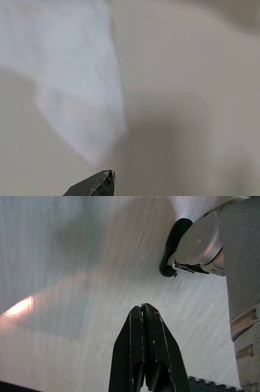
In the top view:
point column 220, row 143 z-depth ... 27cm
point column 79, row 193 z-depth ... 9cm
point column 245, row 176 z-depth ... 26cm
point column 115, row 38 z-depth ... 31cm
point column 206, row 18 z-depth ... 31cm
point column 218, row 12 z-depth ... 32cm
